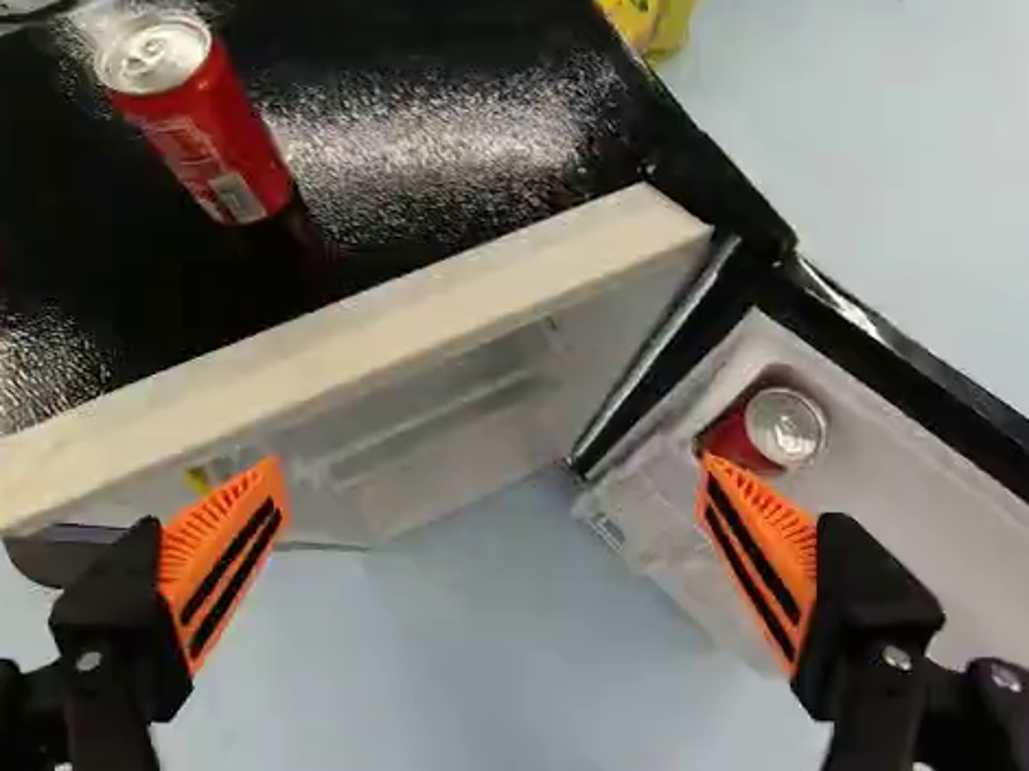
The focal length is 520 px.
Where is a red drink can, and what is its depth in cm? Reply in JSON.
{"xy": [167, 75], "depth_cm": 23.8}
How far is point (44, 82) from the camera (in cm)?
38.2
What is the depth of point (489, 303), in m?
0.305
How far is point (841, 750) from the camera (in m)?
0.089
